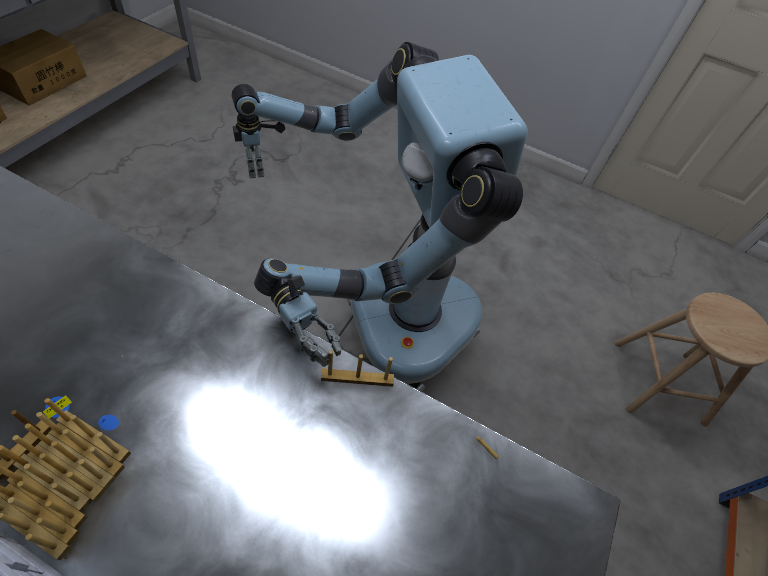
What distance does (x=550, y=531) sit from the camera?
3.057 ft

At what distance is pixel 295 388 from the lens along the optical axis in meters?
1.042

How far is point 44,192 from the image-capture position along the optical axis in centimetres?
128.1

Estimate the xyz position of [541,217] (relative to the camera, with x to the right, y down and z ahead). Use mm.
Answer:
(824, -369, 2555)

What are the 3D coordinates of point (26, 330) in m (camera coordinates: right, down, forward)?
(-0.768, 0.091, 1.050)

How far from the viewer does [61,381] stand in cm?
99.4

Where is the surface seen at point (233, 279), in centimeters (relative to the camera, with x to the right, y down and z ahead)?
(-64.9, -3.7, 210.5)

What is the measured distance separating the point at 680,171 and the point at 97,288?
2.601 meters

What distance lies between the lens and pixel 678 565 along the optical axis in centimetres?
163.4

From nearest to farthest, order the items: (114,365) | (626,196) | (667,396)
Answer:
(114,365), (667,396), (626,196)

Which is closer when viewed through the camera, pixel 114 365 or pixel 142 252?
pixel 114 365

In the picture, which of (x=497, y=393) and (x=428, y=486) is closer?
(x=428, y=486)

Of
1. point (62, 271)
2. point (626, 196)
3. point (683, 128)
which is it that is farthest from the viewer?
point (626, 196)

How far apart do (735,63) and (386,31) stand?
65.02 inches

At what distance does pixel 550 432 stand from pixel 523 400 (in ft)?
0.495

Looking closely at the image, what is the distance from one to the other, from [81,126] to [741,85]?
3.151 metres

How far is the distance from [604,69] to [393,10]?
111.2 cm

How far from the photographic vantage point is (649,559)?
1.635 m

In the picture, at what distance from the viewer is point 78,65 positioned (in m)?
2.353

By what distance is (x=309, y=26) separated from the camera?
2.877 metres

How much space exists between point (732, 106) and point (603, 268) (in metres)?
0.876

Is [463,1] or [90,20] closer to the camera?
[463,1]

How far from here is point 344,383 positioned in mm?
1062
